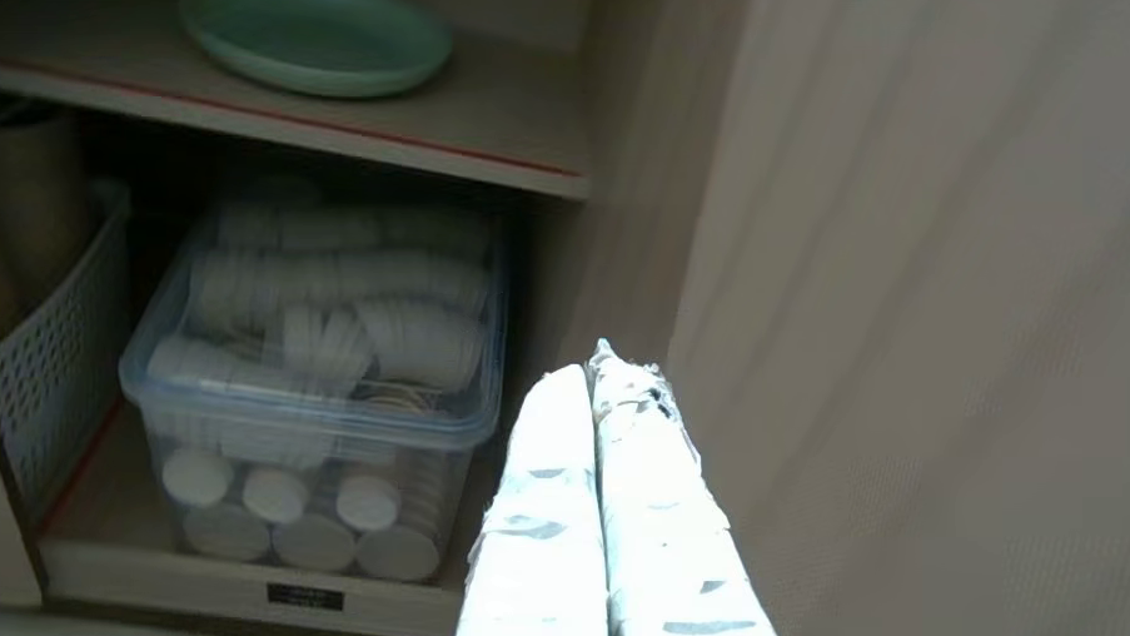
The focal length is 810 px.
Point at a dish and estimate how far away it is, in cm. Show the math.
Pixel: (318, 34)
Endpoints: (179, 15), (448, 59)
Apparent size = sqrt((448 - 179)^2 + (59 - 15)^2) = 273 px
Real size ≈ 19.5 cm
Depth = focal length * real size / apparent size = 810 * 19.5 / 273 = 57.9 cm
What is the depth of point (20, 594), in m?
0.711
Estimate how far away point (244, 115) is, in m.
0.534
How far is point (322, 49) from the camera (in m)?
0.617
